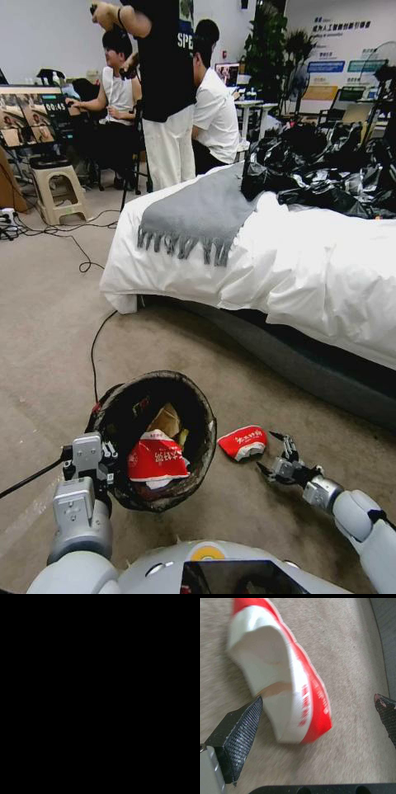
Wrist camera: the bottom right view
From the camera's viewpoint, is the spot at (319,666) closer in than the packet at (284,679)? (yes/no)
No.
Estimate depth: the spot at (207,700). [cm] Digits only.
14.5
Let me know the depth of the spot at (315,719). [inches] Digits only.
6.5
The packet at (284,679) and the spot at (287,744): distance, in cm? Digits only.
7.7
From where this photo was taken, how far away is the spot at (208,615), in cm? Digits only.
17.2
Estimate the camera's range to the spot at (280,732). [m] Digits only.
0.157
